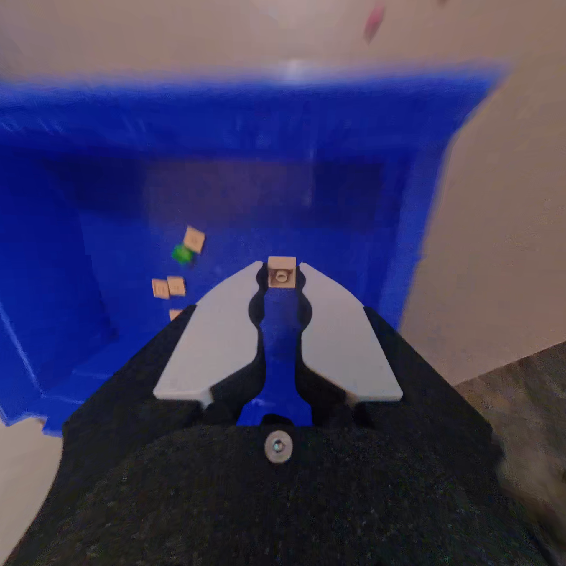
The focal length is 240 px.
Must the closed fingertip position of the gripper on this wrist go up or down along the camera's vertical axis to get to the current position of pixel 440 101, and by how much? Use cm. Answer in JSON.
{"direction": "up", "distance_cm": 5.1}

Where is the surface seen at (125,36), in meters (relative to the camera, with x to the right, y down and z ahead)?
(-0.108, -0.168, 0.162)

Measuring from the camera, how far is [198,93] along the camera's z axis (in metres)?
0.08

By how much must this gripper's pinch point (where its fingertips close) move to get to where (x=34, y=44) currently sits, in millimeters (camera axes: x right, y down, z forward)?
(-180, -165, 29)

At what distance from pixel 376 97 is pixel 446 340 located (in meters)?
0.21

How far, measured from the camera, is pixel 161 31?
0.518 feet

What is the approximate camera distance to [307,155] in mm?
158

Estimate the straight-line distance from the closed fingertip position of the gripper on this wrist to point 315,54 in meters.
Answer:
0.14

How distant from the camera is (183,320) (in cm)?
8.6

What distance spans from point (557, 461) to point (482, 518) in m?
1.92

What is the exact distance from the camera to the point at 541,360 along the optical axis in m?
1.01

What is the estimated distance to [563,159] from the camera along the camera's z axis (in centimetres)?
15.1

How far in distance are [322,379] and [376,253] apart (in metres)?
0.13

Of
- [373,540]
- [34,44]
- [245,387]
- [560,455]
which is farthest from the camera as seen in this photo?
[560,455]

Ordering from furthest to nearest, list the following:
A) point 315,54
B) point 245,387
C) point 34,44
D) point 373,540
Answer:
point 34,44 > point 315,54 > point 245,387 > point 373,540

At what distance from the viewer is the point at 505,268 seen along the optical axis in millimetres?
182

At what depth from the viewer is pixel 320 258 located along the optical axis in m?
0.20

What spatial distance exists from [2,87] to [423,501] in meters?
0.18

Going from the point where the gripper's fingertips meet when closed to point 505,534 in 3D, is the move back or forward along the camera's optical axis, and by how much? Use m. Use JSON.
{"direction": "back", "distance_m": 0.102}

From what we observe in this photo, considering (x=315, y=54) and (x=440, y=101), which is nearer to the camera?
(x=440, y=101)

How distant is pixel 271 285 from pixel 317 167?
3.79 inches

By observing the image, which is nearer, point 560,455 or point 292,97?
point 292,97

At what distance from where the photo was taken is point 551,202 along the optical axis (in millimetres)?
161

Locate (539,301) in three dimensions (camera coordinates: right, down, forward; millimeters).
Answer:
(201, 14, 186)

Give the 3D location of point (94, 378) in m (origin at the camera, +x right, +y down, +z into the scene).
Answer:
(-0.178, 0.091, 0.225)

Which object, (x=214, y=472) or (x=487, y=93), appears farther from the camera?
(x=487, y=93)

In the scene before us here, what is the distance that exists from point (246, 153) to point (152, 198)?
9.4 cm
